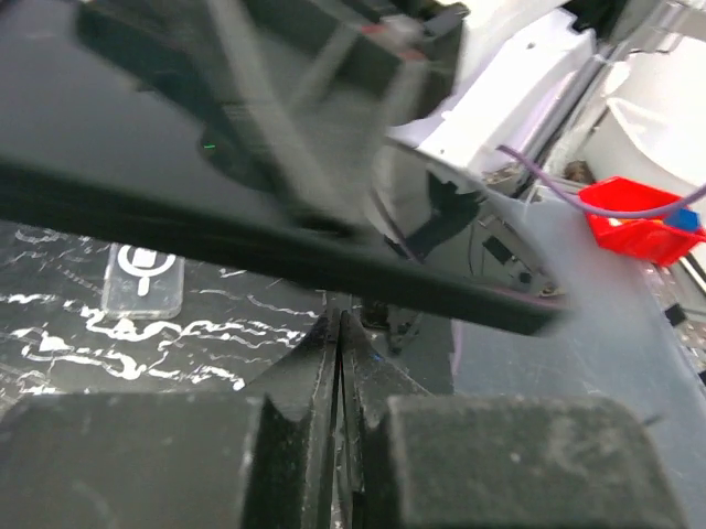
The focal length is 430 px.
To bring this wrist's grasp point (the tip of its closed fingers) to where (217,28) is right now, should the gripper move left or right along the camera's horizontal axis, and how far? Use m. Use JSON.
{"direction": "left", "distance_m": 0.029}

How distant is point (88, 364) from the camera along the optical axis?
0.390 metres

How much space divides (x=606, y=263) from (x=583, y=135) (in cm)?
55.9

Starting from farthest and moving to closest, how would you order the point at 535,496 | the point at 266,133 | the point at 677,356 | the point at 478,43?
1. the point at 677,356
2. the point at 478,43
3. the point at 266,133
4. the point at 535,496

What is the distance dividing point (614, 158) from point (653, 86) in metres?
0.490

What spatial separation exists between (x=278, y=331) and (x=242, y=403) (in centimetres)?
44.0

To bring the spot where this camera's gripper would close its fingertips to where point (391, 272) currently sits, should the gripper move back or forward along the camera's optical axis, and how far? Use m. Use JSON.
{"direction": "back", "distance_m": 0.063}

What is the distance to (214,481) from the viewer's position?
30 mm

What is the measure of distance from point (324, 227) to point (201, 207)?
0.074ft

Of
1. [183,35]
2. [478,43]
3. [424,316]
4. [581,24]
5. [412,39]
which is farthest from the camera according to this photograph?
[424,316]

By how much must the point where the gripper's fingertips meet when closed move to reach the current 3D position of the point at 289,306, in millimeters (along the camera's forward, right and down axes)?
(340, -61, 26)

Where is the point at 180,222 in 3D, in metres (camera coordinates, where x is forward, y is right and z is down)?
(0.067, -0.026, -0.007)

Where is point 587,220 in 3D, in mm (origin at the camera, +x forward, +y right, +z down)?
(778, 440, -86)

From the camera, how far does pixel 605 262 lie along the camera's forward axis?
0.713 meters

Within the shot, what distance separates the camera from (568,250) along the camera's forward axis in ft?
2.315

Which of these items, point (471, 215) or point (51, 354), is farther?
point (51, 354)

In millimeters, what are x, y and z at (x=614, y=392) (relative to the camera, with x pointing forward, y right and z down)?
(535, 338, 156)

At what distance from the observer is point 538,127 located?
2.202 feet

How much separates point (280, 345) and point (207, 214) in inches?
15.71

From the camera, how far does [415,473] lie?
0.099ft

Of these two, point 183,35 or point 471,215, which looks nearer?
point 183,35

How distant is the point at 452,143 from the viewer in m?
0.424

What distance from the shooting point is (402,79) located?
122mm

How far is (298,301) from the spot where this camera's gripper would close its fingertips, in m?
0.352

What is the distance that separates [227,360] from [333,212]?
381 millimetres

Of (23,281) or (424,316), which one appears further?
(424,316)

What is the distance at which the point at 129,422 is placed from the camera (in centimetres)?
3.2
